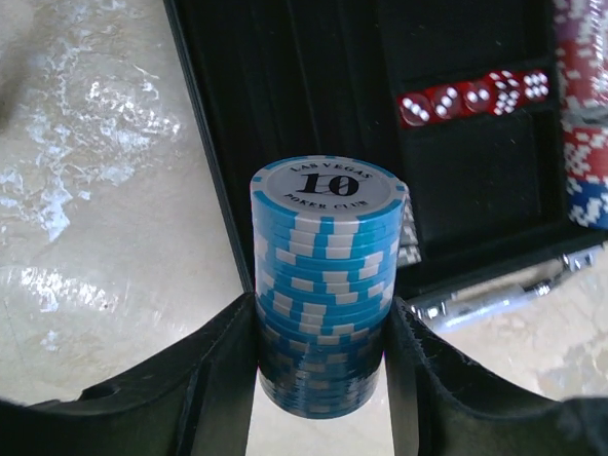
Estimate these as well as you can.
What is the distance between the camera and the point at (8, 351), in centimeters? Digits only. 23.9
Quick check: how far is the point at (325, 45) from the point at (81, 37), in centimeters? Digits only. 11.6
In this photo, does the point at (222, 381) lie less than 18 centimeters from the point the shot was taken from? Yes
